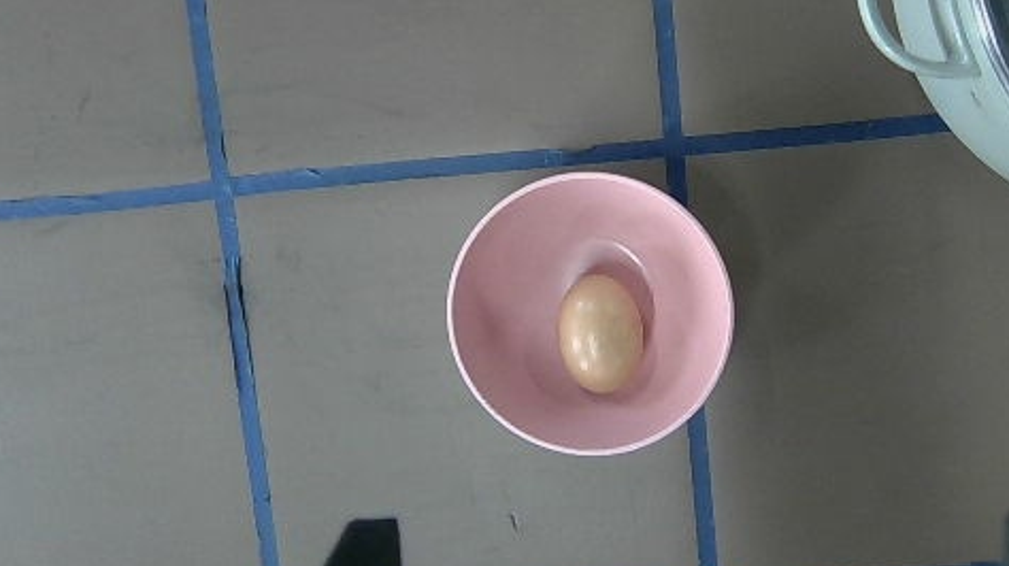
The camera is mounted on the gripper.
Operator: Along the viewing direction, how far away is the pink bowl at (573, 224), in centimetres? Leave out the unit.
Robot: 49.5
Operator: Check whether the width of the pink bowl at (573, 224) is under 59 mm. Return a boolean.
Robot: False
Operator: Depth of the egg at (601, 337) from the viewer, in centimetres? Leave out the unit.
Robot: 47.9
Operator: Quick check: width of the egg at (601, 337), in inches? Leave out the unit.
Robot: 1.6
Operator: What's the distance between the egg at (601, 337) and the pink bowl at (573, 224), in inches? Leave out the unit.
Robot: 2.3
